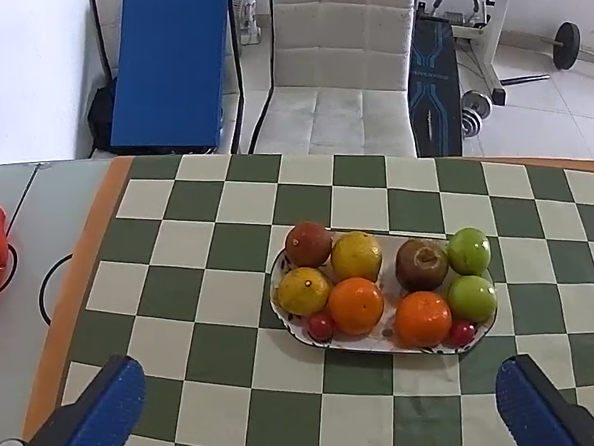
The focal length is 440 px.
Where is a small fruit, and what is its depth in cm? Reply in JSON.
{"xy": [355, 307], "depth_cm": 46.3}
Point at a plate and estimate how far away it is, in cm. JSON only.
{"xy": [379, 340], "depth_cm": 48.4}
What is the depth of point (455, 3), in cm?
198.9
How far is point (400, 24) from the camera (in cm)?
107.7
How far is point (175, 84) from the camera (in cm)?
102.3
